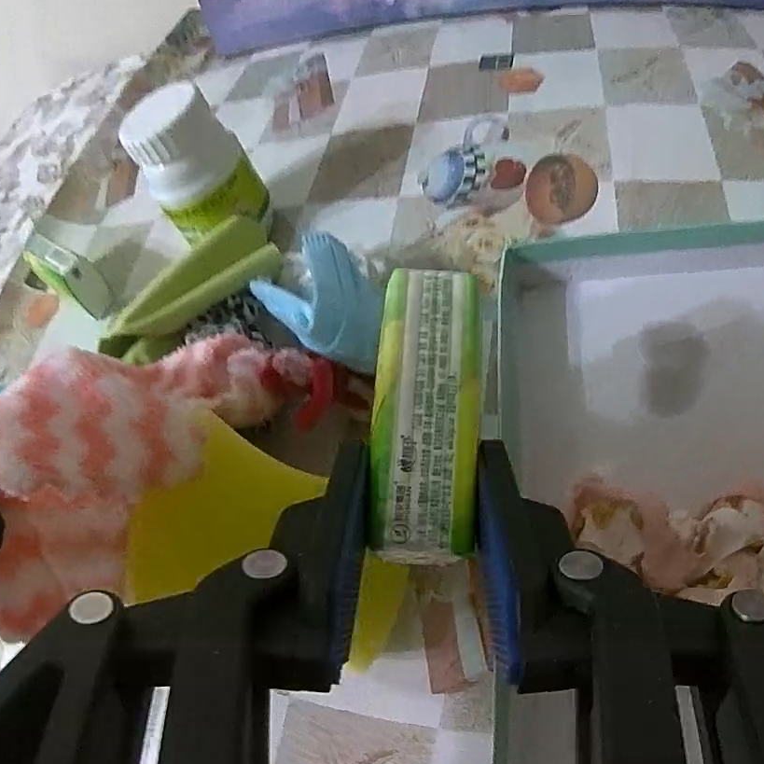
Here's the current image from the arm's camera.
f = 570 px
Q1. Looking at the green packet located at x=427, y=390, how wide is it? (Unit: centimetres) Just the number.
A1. 2.2

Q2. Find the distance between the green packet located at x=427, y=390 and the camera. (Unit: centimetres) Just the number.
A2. 11.8

